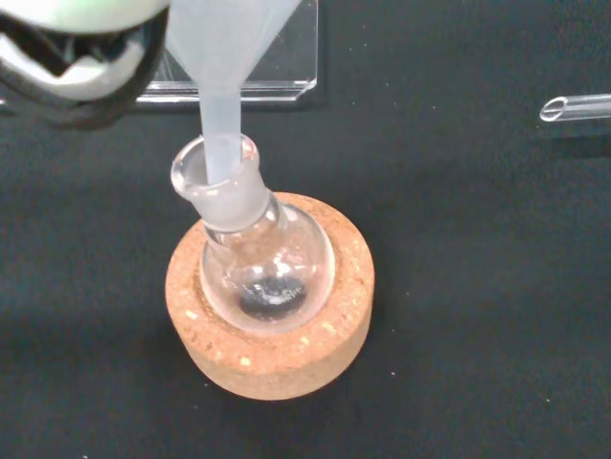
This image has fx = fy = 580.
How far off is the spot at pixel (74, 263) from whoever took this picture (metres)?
Estimated at 0.268 metres.
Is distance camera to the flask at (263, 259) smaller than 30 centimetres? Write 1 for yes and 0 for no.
1
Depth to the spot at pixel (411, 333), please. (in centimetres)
Somewhere near 24.1 centimetres.
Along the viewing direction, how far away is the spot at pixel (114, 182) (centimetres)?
Depth: 29.4 centimetres.
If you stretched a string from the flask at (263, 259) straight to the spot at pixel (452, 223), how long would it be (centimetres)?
Around 10.7 centimetres.
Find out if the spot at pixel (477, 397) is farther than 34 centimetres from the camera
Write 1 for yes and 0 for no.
0
